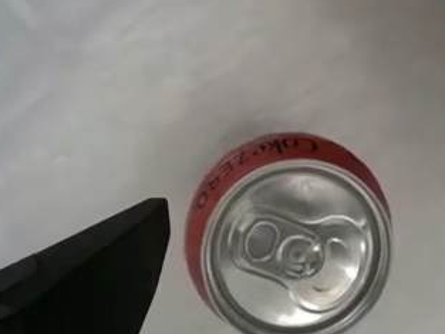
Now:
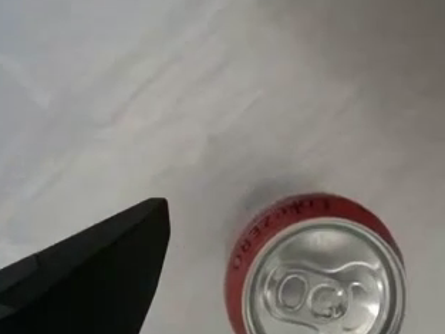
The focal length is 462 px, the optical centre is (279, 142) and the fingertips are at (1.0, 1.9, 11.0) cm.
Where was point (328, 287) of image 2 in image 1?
[303, 240]
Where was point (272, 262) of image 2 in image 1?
[241, 204]
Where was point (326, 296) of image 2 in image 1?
[300, 249]
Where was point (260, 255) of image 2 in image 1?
[229, 194]
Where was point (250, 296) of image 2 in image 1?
[212, 240]
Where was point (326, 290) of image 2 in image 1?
[300, 243]
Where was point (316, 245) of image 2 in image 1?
[295, 190]
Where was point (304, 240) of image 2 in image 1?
[282, 184]
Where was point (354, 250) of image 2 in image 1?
[338, 202]
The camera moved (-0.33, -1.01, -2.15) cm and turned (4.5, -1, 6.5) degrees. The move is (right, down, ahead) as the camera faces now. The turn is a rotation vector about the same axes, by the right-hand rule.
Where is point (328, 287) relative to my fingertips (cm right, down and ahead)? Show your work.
Same point in image 1: (303, 240)
Lens distortion: small
Corrected for the turn = (303, 240) rotated by (-4.5, 1, -6.5) degrees = (325, 275)
Disparity in y = 275 - 287 = -12 px
Pixels from centre = 275 - 142 = 133 px
Depth = (focal length * move down - pixels from centre * move ahead) / disparity = (462 * (-1.01) - 133 * (-2.15)) / (-12) = (-466.62 - (-285.95)) / (-12) = -180.67 / (-12) = 15.1 cm
Right of the camera = (x - centre x) * depth / focal length = (328 - 279) * 15.1 / 462 = 1.6 cm
Down from the camera = (y - centre y) * depth / focal length = (287 - 142) * 15.1 / 462 = 4.7 cm
From the fingertips = (right, down, depth) - fingertips = (1.6, 4.7, 15.1) - (1.0, 1.9, 11.0) = (0.6, 2.8, 4.1) cm
Between the fingers? no
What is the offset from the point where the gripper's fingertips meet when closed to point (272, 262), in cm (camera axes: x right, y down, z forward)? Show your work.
Same point in image 1: (241, 204)
Lens distortion: small
Corrected for the turn = (241, 204) rotated by (-4.5, 1, -6.5) degrees = (258, 245)
Disparity in y = 245 - 262 = -17 px
Pixels from centre = 245 - 142 = 103 px
Depth = (focal length * move down - pixels from centre * move ahead) / disparity = (462 * (-1.01) - 103 * (-2.15)) / (-17) = (-466.62 - (-221.45)) / (-17) = -245.17 / (-17) = 14.4 cm
Right of the camera = (x - centre x) * depth / focal length = (272 - 279) * 14.4 / 462 = -0.2 cm
Down from the camera = (y - centre y) * depth / focal length = (262 - 142) * 14.4 / 462 = 3.7 cm
From the fingertips = (right, down, depth) - fingertips = (-0.2, 3.7, 14.4) - (1.0, 1.9, 11.0) = (-1.2, 1.8, 3.4) cm
Between the fingers? no
